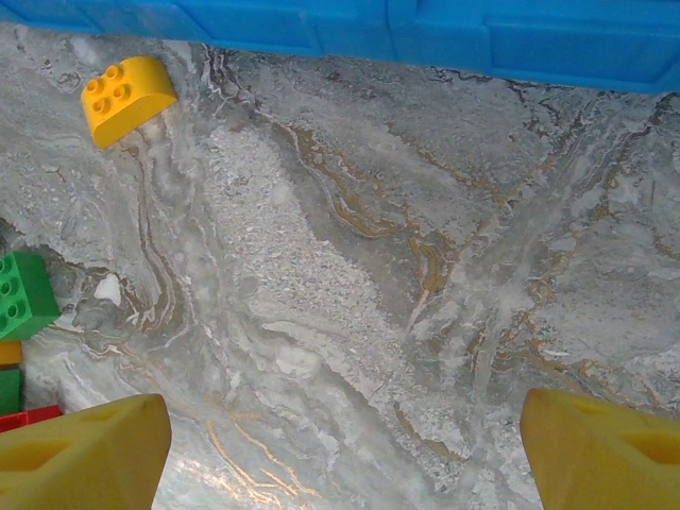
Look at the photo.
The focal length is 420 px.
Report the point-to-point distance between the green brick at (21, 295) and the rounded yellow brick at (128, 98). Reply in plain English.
Between the green brick at (21, 295) and the rounded yellow brick at (128, 98), the distance is 13.8 centimetres.
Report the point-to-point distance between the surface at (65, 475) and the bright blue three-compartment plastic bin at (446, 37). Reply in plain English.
Between the surface at (65, 475) and the bright blue three-compartment plastic bin at (446, 37), the distance is 18.7 centimetres.
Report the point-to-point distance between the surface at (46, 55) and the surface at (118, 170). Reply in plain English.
Between the surface at (46, 55) and the surface at (118, 170), the distance is 12.5 centimetres.
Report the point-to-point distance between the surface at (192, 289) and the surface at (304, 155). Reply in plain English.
Between the surface at (192, 289) and the surface at (304, 155), the distance is 10.1 centimetres.
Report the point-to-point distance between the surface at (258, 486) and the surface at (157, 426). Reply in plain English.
Between the surface at (258, 486) and the surface at (157, 426), the distance is 14.9 centimetres.
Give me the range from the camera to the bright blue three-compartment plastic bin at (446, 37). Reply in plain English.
In this image, the depth of the bright blue three-compartment plastic bin at (446, 37) is roughly 17.2 centimetres.
